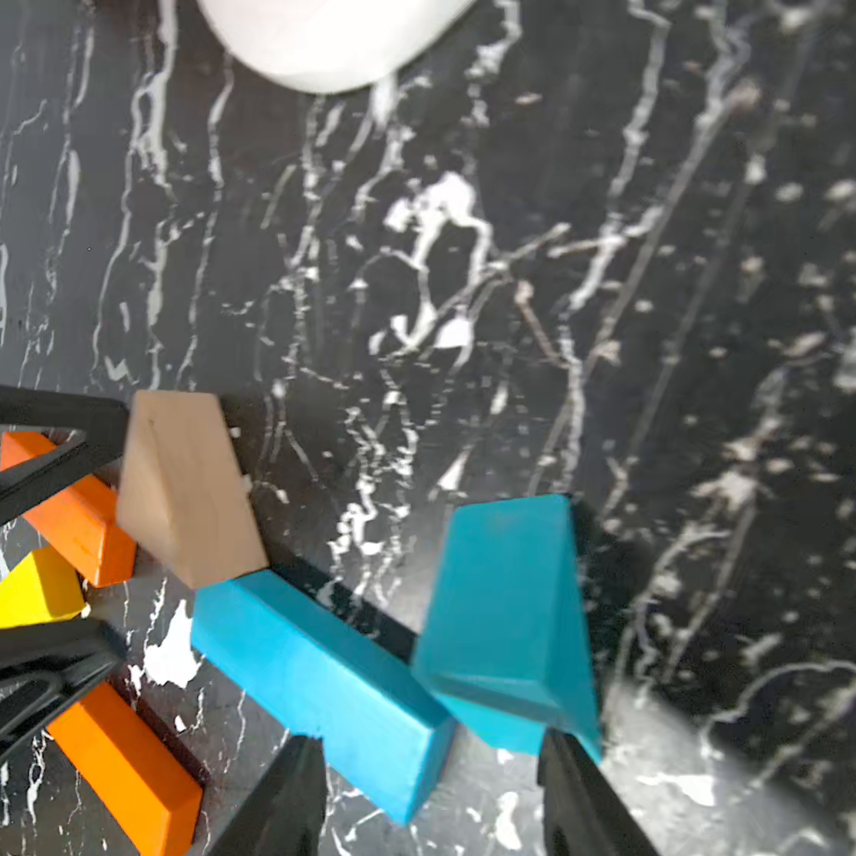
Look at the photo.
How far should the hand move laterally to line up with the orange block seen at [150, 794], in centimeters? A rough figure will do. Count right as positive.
-10

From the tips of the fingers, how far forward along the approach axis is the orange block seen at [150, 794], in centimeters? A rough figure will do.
5

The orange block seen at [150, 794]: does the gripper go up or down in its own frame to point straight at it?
down

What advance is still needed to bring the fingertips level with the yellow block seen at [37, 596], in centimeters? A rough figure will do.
11

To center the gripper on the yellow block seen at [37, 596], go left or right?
left

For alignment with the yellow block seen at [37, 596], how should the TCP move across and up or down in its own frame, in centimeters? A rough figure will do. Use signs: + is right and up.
-17, -6

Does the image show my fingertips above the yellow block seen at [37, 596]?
no

